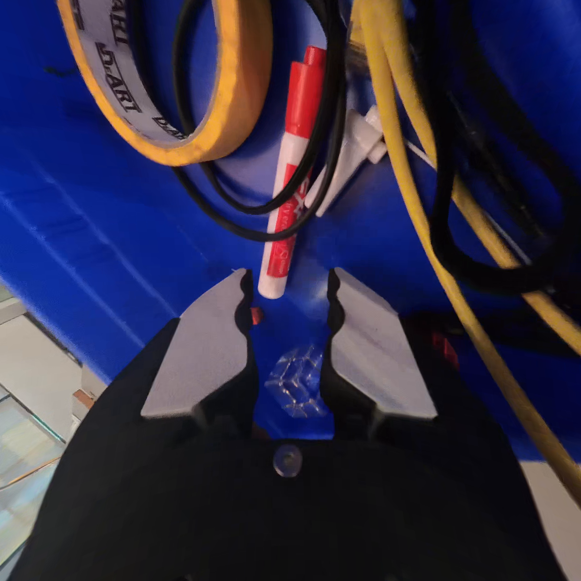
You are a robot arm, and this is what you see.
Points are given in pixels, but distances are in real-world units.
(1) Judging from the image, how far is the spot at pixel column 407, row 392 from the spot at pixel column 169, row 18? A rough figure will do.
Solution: That's roughly 19 cm.
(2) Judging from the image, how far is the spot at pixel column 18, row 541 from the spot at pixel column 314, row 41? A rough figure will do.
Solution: That's roughly 500 cm.
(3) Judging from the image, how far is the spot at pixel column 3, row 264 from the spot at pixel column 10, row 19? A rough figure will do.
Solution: That's roughly 11 cm.
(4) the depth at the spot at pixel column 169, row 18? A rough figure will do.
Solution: Its depth is about 12 cm.
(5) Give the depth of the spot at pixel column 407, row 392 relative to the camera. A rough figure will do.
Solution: 7 cm or so.
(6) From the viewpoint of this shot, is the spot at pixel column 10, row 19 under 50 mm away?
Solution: Nope
